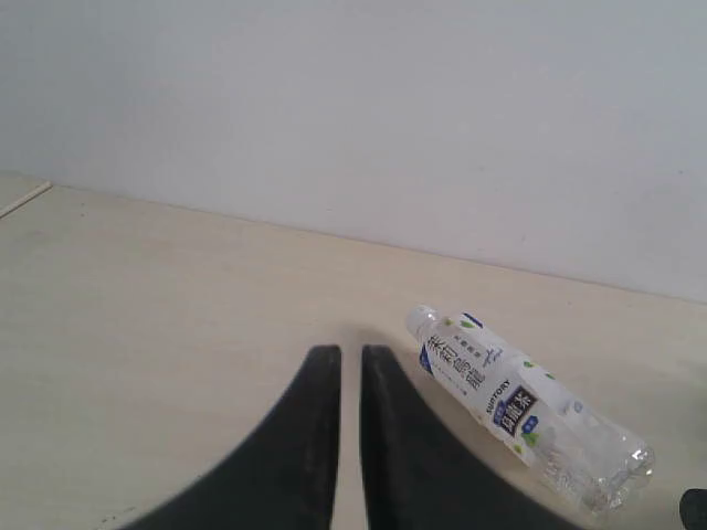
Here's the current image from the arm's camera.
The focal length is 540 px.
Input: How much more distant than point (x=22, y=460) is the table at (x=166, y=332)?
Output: 5.3 inches
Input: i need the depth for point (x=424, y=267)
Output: 26.7 inches
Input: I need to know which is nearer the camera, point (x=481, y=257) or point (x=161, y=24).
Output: point (x=161, y=24)
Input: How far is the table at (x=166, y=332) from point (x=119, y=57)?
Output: 13.3 inches
